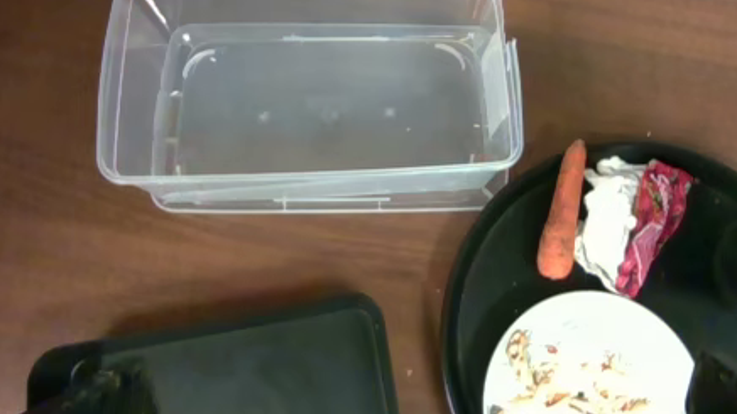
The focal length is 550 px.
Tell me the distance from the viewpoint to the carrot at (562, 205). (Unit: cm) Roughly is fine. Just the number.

47

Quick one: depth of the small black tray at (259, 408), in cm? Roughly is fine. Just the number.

47

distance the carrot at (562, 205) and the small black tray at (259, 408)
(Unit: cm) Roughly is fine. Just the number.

31

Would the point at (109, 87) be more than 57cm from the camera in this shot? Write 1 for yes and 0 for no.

0

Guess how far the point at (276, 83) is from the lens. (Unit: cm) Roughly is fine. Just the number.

55

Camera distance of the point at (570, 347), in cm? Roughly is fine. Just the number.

46

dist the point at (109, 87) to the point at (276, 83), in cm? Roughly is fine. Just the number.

16

